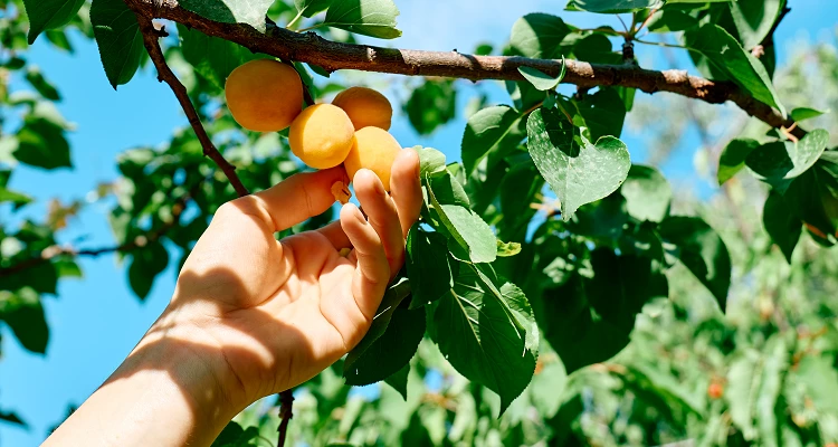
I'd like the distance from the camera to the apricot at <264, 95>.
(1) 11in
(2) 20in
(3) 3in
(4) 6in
2
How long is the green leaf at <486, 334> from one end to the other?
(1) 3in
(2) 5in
1
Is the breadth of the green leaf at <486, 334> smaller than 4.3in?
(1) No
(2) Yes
2
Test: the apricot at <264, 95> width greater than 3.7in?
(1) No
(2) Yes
1
